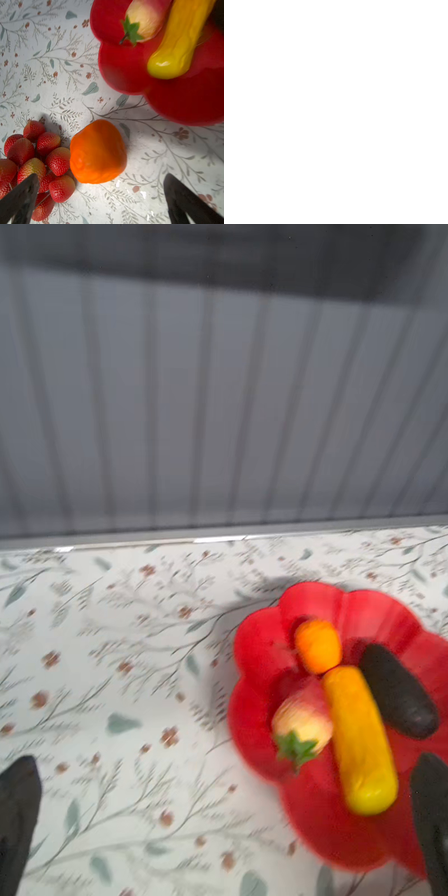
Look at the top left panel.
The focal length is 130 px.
1. How much distance lies between the point at 80,86 and the ridged orange fruit at 97,151, point to point, in millimeters?
131
2. The point at 150,137 — depth, in millimeters?
183
3. What's the camera depth reading for the ridged orange fruit at 97,151, in millimeters?
133
4. How far off is the point at 12,19 from whoever took this picture, in millimeters?
311
5. Is the camera closer to the point at 4,156 than to the point at 195,173? Return a boolean.
False
6. How far from the camera would you say the point at 73,58 is, in millimeters?
236
7. Estimate how far the point at 73,58 lies from the point at 12,19 in the physical scene. Measure in millimeters.
249
8. Is the point at 80,86 further back in the scene than the point at 173,84? Return a boolean.
True
